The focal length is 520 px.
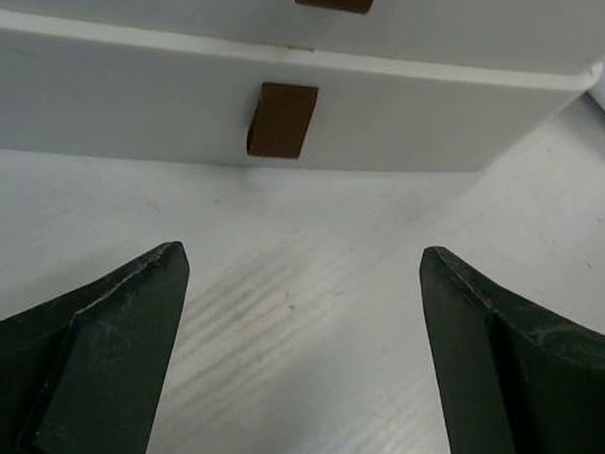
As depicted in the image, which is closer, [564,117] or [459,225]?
[459,225]

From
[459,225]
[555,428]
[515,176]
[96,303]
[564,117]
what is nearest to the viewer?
[555,428]

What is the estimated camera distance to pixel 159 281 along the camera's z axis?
13.0cm

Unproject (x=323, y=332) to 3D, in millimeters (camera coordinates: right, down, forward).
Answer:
(9, 43, 216)

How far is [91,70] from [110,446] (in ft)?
0.39

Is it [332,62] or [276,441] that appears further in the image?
[276,441]

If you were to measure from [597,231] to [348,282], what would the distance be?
15.1 centimetres

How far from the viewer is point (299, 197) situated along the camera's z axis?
235 millimetres

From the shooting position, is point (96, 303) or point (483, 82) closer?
point (96, 303)

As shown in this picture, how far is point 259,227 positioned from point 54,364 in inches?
5.75

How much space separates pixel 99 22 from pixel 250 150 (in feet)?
0.23

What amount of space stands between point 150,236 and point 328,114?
0.285 feet

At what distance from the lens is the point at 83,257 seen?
20.1cm

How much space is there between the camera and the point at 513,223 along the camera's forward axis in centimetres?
26.2

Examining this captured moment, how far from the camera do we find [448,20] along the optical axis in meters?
0.17

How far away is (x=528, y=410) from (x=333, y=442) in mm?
142

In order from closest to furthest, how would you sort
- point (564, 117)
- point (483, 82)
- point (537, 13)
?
point (537, 13)
point (483, 82)
point (564, 117)

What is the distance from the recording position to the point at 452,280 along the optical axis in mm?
114

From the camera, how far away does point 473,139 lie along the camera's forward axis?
234mm

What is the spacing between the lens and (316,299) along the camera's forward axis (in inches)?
8.67

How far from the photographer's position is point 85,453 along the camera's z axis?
0.09 meters

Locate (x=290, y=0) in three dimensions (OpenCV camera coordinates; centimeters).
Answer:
(-0.3, -6.7, 14.9)

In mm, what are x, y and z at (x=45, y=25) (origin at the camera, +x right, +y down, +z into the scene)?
(-75, -59, 149)
